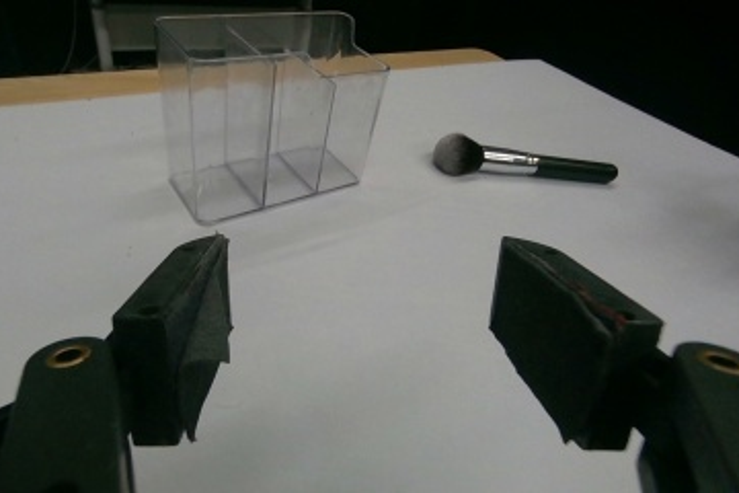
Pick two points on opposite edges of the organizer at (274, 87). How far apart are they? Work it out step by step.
Real size: about 13.0 cm
Edges: (165, 122), (378, 101)
Size in pixels = sqrt((378 - 165)^2 + (122 - 101)^2) = 214 px
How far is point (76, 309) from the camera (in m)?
0.214
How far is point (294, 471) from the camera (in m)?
0.174
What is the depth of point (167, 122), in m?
0.265
